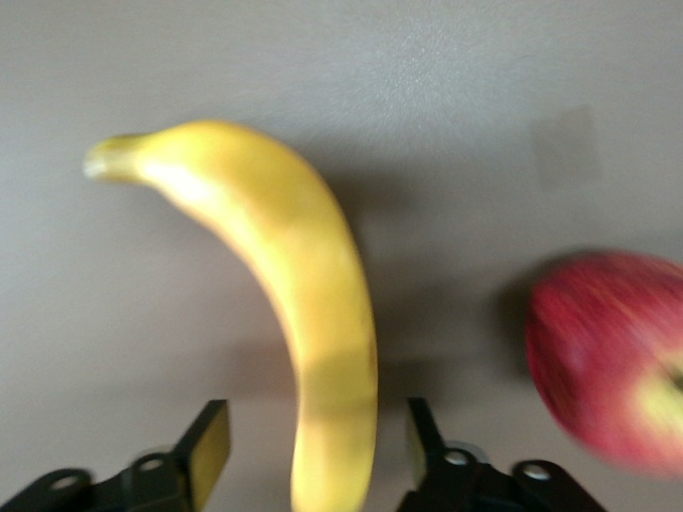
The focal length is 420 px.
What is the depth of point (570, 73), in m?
0.150
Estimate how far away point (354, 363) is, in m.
0.143
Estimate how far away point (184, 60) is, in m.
0.152
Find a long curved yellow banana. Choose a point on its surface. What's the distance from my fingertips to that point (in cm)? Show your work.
Where the fingertips would meet: at (318, 416), depth ≈ 16.4 cm
Long curved yellow banana: at (231, 176), depth ≈ 13.2 cm
Ahead = object depth − fingertip depth = 13.2 − 16.4 = -3.2 cm
Right of the fingertips ≈ -2.6 cm
Down from the fingertips ≈ -8.9 cm
Straight-line distance = √(ahead² + right² + down²) = √((-3.2)² + (-2.6)² + (-8.9)²) = 9.8 cm
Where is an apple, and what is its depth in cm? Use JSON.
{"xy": [603, 335], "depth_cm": 12.1}
